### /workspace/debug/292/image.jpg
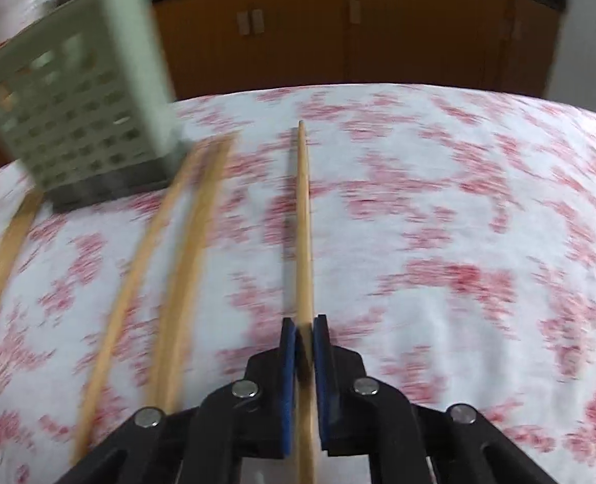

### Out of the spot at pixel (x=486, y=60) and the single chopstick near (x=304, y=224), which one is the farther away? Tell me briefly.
The spot at pixel (x=486, y=60) is the farther one.

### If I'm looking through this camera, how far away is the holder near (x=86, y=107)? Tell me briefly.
It's roughly 5.6 inches from the lens.

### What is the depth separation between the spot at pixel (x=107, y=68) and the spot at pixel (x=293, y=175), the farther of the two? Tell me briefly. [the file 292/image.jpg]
Just about 2.6 inches.

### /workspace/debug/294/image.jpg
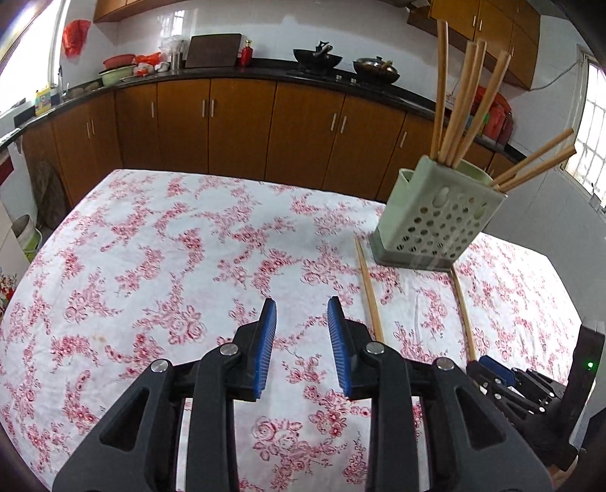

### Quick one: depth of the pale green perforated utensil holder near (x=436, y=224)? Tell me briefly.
That's 8.9 inches.

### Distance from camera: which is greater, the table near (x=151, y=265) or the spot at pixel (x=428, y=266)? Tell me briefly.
My answer is the spot at pixel (x=428, y=266).

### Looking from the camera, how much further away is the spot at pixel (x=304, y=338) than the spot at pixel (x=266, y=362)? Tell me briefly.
4.1 inches behind.

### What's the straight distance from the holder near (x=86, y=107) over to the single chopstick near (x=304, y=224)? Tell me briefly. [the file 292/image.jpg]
~5.9 inches

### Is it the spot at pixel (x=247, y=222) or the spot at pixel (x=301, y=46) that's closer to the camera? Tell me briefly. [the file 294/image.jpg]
It's the spot at pixel (x=247, y=222).

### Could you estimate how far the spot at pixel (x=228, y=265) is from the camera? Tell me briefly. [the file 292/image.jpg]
Approximately 6.1 inches.

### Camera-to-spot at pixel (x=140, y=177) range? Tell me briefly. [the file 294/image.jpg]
12.4 inches.

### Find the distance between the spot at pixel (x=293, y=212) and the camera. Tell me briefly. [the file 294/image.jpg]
About 12.1 inches from the camera.

